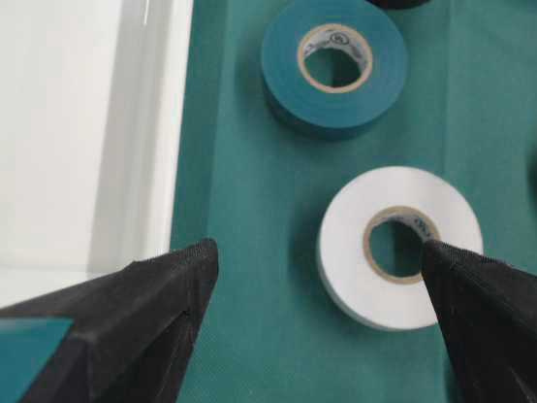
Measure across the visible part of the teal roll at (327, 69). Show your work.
True span ≈ 7.1 cm
Edge pixels: (263, 69), (406, 69)
Apparent span = 406 − 263 = 143 px
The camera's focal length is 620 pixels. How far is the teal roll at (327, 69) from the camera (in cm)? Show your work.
Depth = focal length × true span / apparent span = 620 × 7.1 / 143 = 30.8 cm
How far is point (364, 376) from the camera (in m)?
0.282
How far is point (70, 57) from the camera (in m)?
0.303
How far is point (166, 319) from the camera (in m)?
0.129
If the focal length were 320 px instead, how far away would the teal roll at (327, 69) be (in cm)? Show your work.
Depth = focal length × true span / apparent span = 320 × 7.1 / 143 = 15.9 cm
